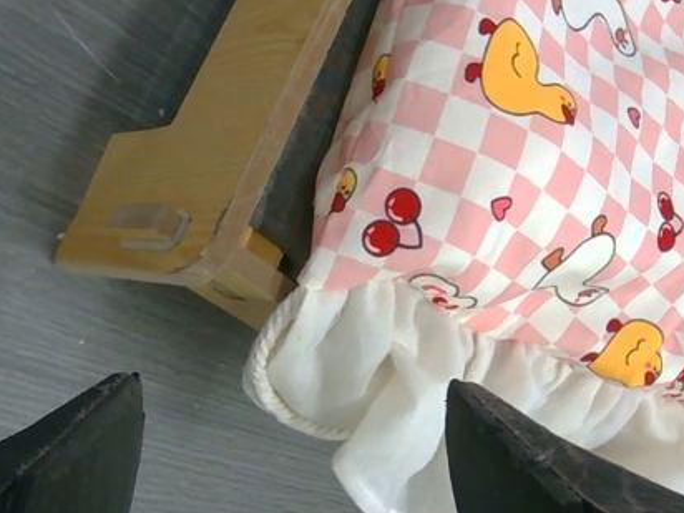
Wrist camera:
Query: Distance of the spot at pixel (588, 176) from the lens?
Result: That's 27.2 centimetres.
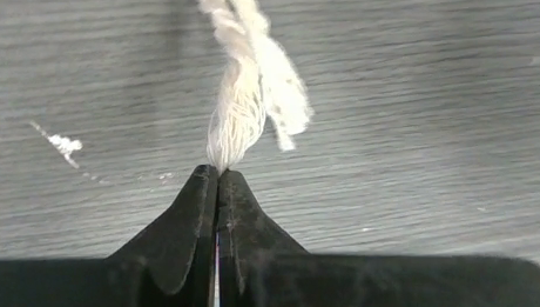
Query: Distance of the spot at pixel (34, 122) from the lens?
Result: That's 17.2 centimetres.
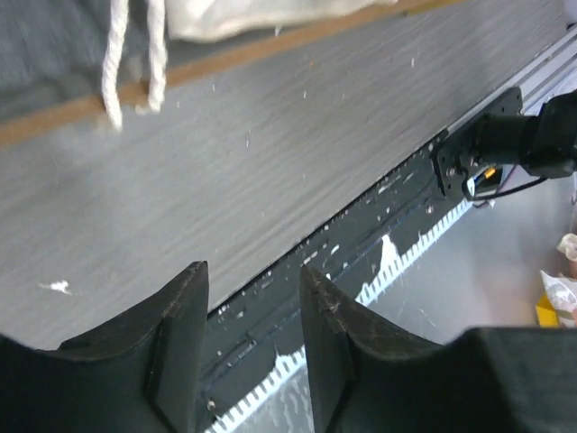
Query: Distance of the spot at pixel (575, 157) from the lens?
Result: That's 42.6 centimetres.
